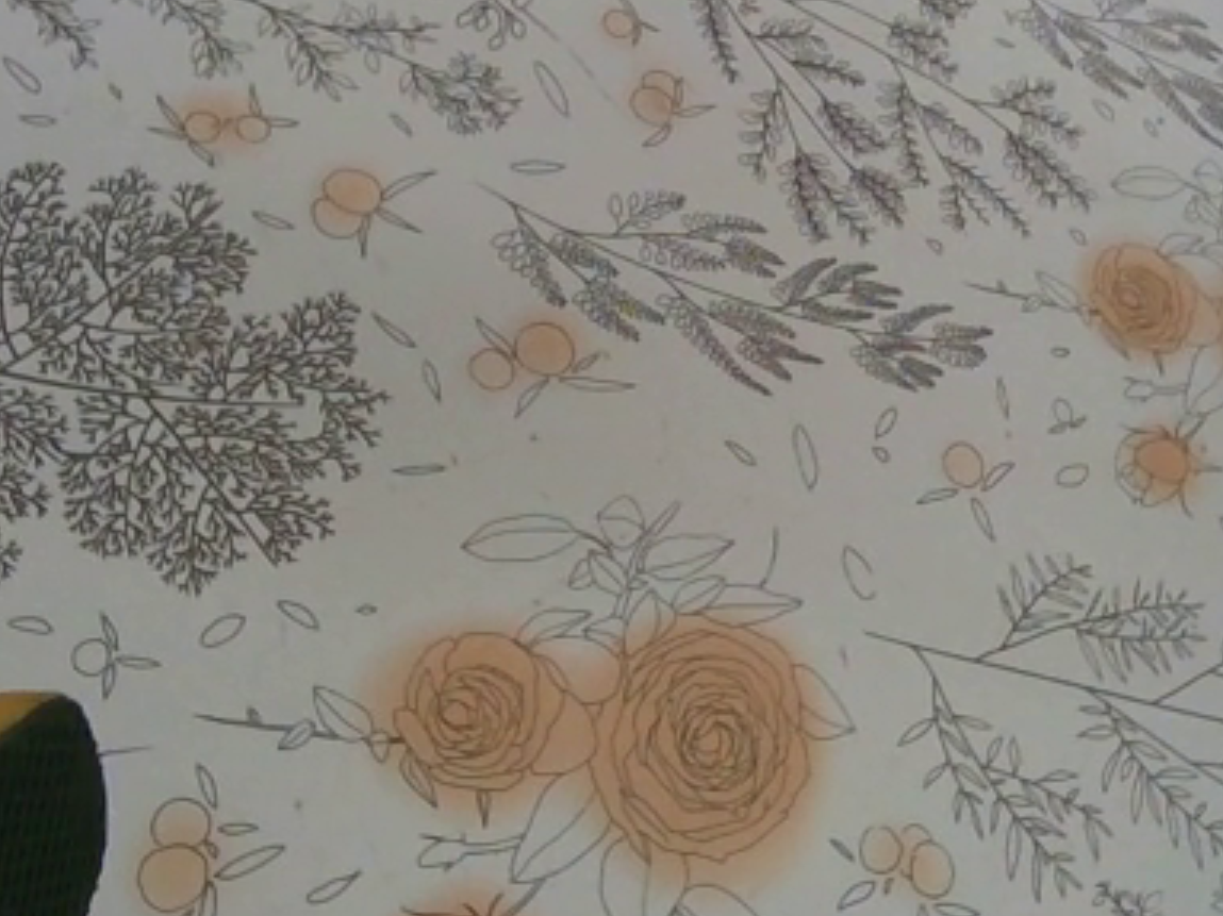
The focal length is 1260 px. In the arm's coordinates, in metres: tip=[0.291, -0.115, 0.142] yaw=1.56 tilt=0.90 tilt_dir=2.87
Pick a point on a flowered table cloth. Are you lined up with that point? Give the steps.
Flowered table cloth: pixel (691, 209)
Going straight down, the gripper lands at: (455, 800)
Gap right in the picture ~ 0.042 m
Gap up in the picture ~ 0.114 m
Picture right, in the arm's axes = (cos(yaw), sin(yaw)) = (cos(1.56), sin(1.56)) = (0.011, 1.000)
Picture up, in the arm's axes = (-sin(yaw), cos(yaw)) = (-1.000, 0.011)
Move = gap right * picture right + gap up * picture up = 0.042 * (0.011, 1.000) + 0.114 * (-1.000, 0.011) = (-0.114, 0.043) m
Target = tip + move = (0.291, -0.115) + (-0.114, 0.043) = (0.177, -0.072) m
Distance to move = sqrt((-0.114)**2 + 0.043**2) = 0.122 m
Lined up (within 0.02 m)? 0.122 >= 0.02, so no
